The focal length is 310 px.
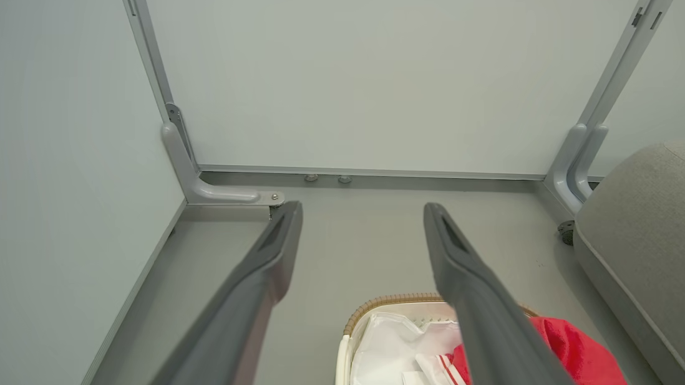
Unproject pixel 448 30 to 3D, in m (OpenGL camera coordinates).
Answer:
(0.209, 0.320, -0.592)

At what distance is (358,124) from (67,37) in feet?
1.679

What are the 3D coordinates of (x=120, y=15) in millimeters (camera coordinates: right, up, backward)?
(-323, 258, -441)

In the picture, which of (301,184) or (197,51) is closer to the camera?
(197,51)

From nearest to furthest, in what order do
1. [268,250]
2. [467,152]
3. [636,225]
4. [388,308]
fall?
[268,250], [388,308], [636,225], [467,152]

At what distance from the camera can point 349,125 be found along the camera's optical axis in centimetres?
71.5

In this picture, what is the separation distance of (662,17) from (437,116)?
1.655 ft

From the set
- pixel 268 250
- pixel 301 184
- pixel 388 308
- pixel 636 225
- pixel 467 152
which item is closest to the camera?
pixel 268 250

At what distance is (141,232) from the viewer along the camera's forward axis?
51.7cm

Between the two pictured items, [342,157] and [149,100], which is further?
[342,157]

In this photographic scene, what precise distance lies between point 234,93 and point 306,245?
1.202ft

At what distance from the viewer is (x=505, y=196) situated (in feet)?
2.789

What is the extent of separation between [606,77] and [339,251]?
0.726 metres

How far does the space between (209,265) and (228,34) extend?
0.464 m

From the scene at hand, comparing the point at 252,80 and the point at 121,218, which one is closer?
the point at 121,218

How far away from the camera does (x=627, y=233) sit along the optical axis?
0.486m

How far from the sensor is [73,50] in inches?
14.21

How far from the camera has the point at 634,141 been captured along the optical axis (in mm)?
762

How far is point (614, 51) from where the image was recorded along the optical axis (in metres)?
0.618

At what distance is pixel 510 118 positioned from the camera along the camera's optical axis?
712mm

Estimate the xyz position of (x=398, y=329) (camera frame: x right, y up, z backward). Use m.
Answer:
(0.083, -0.201, -0.440)

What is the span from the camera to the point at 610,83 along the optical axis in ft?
2.188

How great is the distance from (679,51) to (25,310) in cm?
121.3
